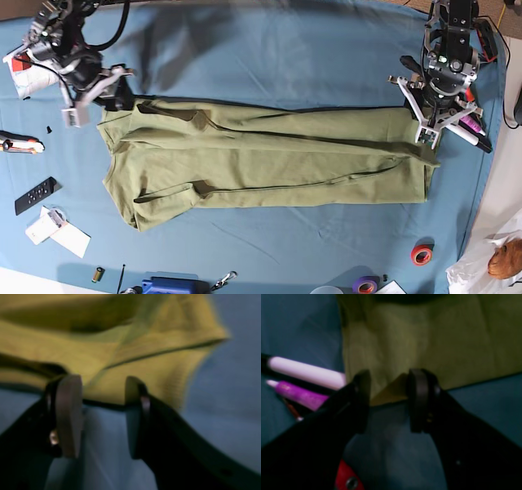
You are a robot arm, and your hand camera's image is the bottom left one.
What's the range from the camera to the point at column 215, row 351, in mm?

158 mm

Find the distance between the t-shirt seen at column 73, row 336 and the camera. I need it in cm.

15.2 cm

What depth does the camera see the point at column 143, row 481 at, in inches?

5.8 in

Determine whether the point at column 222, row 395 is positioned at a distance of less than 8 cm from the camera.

No

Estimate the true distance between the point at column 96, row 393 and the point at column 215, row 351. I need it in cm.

9.6 cm

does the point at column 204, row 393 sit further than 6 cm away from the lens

Yes

